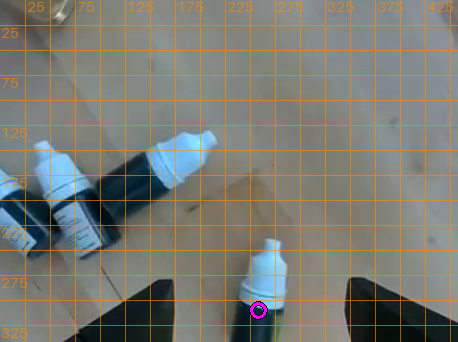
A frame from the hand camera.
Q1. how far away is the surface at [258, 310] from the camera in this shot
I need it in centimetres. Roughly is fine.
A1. 16

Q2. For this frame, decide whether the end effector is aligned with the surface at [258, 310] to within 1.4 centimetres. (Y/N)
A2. N

